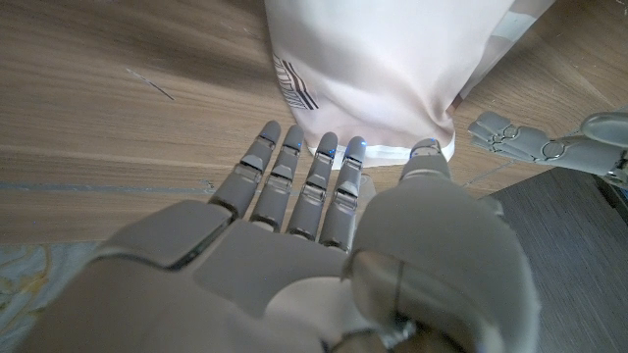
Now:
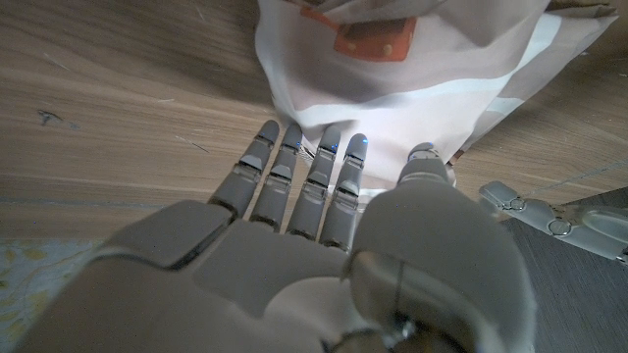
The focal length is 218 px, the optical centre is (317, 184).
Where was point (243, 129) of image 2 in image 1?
[218, 61]
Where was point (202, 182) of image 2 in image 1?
[168, 150]
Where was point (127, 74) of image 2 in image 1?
out of view
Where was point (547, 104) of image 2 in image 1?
[545, 38]
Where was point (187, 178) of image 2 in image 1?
[148, 144]
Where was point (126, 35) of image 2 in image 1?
out of view
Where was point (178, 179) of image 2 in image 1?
[135, 145]
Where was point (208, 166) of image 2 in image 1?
[173, 123]
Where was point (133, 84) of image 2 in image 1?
out of view
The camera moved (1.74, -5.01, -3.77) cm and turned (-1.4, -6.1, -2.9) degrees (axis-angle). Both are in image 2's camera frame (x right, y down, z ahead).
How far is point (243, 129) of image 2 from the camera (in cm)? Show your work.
Match in image 1: (218, 61)
Lens distortion: small, but non-square pixels can throw off triangulation
Depth by eye ≈ 22.3 cm
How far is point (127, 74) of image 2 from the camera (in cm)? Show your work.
Match in image 1: out of view, so can't triangulate
Depth by eye ≈ 16.0 cm
